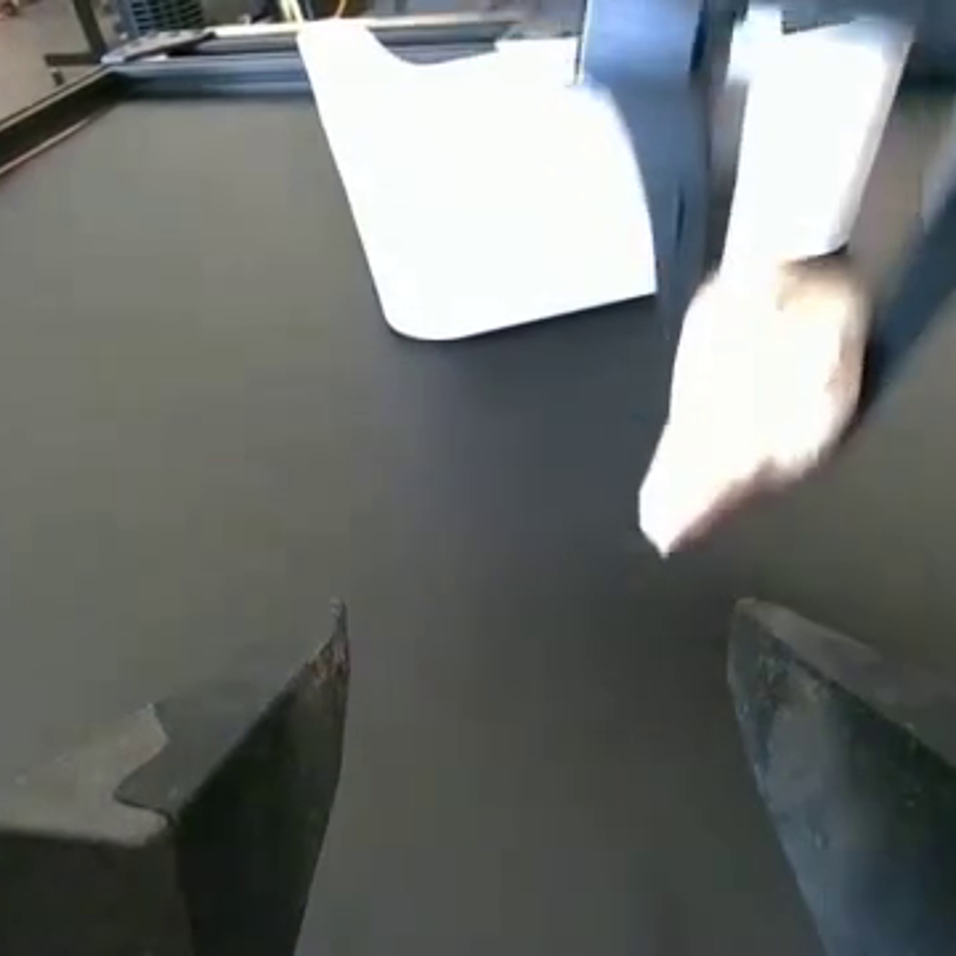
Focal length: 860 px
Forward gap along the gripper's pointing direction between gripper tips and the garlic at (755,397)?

roughly 2.4in

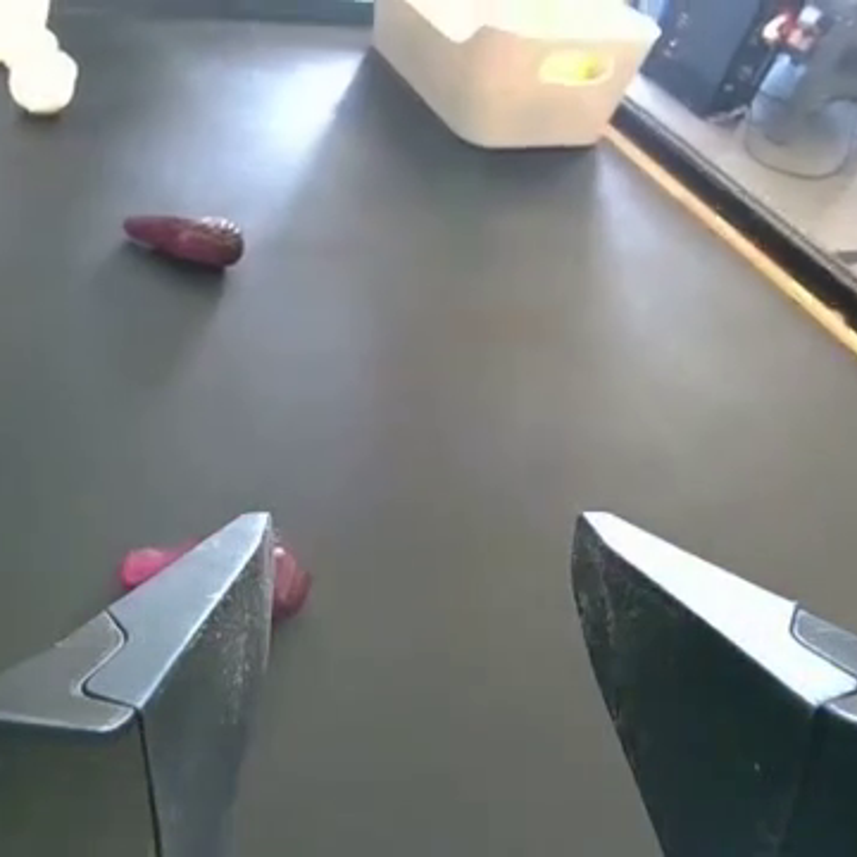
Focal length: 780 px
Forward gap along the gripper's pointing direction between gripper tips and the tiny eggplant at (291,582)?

roughly 4.6in

